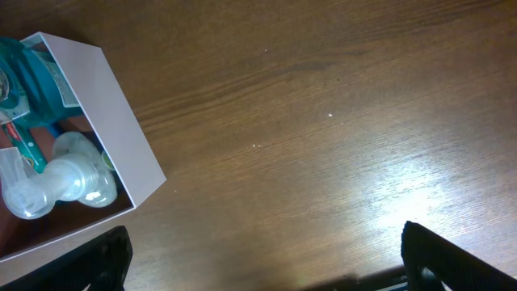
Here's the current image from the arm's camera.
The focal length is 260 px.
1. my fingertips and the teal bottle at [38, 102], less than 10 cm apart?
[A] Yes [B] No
[B]
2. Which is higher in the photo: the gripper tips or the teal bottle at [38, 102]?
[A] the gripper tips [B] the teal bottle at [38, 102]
[B]
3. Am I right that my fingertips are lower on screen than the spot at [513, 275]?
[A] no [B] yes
[A]
